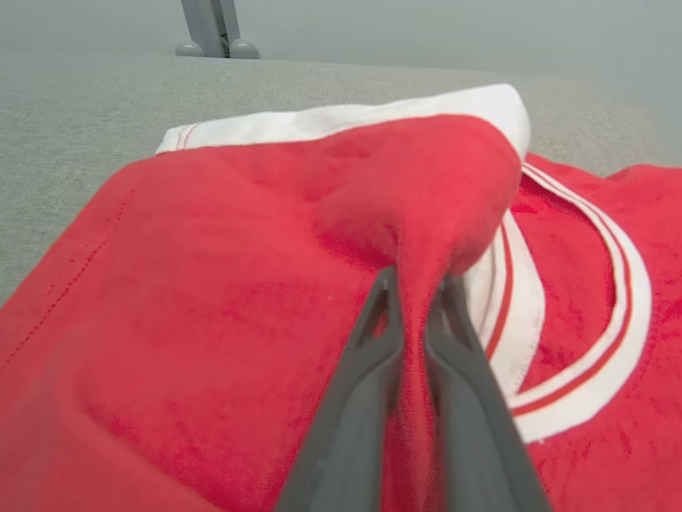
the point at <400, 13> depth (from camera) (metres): 0.59
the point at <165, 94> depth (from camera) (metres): 0.32
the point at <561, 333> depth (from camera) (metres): 0.16
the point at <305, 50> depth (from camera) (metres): 0.64
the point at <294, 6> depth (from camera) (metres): 0.60
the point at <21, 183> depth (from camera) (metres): 0.25
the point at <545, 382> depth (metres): 0.15
